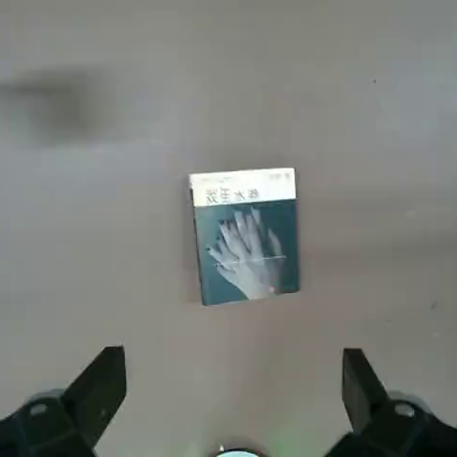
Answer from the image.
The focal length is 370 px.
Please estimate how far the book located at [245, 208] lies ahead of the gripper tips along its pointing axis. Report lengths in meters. 0.440 meters
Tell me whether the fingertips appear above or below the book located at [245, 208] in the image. below
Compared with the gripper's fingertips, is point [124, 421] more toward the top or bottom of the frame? bottom
